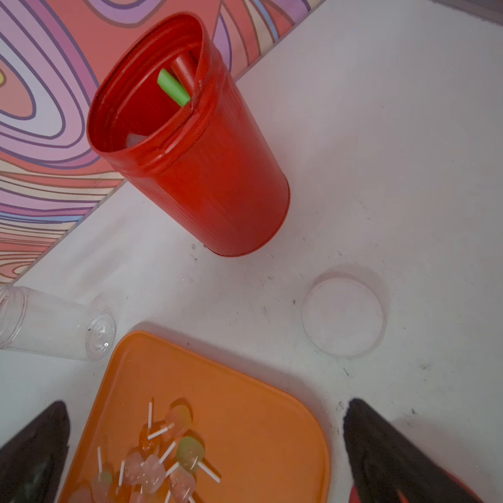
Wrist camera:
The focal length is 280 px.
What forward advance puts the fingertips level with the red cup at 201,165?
129 millimeters
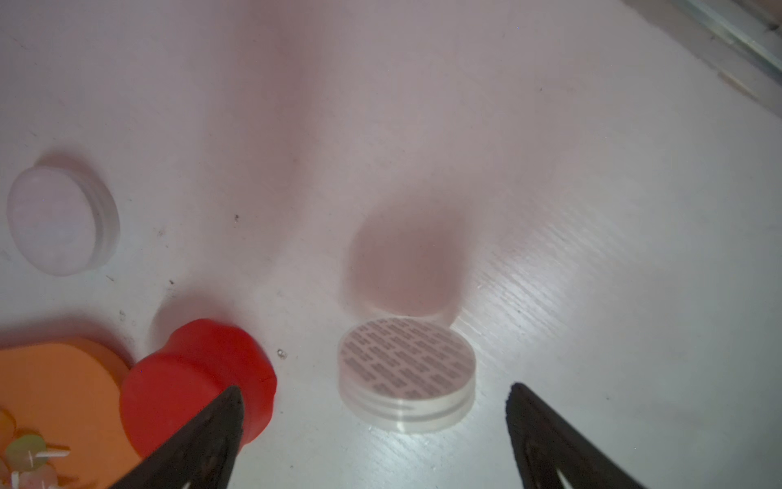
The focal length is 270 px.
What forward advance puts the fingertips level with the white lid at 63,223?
71 millimeters
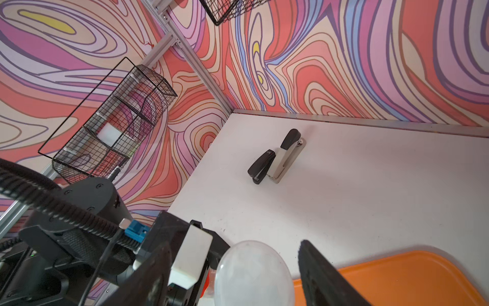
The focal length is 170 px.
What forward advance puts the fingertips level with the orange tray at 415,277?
100 millimeters
